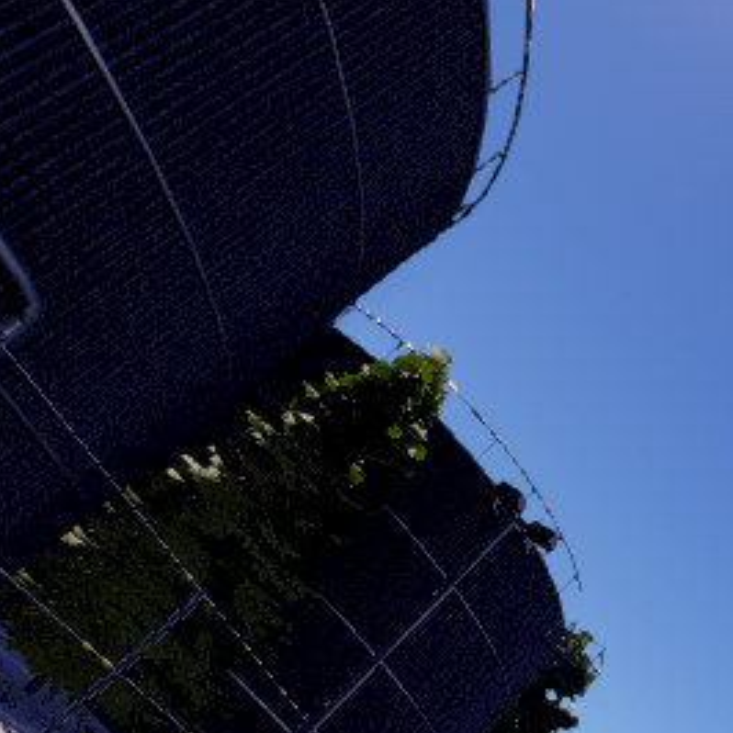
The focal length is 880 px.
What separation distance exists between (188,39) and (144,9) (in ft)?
2.01

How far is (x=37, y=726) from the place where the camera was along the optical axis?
14646 millimetres

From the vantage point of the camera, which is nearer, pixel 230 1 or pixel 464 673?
pixel 230 1

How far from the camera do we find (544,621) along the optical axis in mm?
28564

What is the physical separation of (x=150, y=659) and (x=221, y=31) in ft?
37.1

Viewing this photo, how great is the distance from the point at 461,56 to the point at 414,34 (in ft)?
3.98

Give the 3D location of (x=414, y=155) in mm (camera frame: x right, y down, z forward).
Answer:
(978, -3418, 15768)

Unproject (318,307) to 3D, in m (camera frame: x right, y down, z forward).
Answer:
(-0.73, -0.95, 17.10)

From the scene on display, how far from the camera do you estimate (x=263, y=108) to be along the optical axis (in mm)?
12983

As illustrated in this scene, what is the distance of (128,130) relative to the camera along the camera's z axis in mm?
11854

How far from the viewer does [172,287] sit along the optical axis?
13.4m

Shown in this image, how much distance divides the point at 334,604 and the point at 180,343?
41.3 ft

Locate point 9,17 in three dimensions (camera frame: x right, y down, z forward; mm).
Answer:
(-3540, -3472, 10756)

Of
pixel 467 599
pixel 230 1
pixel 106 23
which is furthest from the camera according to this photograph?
pixel 467 599

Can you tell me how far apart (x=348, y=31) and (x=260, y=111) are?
1.75m

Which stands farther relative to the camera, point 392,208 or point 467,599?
point 467,599

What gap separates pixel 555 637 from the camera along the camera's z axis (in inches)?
1186

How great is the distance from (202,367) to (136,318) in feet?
7.00

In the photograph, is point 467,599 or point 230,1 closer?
point 230,1

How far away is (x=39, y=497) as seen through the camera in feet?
46.2

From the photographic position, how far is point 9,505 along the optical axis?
1363cm

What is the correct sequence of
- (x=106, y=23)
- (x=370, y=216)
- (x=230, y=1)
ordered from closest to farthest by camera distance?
(x=106, y=23) → (x=230, y=1) → (x=370, y=216)

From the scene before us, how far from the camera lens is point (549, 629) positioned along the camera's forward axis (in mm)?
29204
